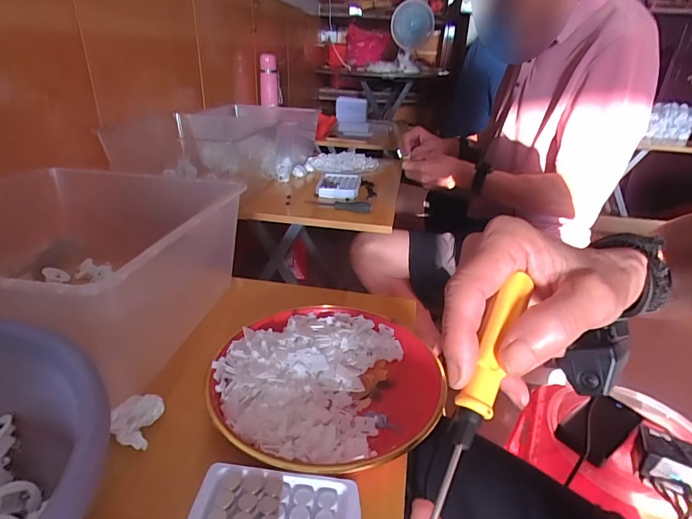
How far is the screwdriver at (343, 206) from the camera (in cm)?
86.5
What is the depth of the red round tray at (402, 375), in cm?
40.6
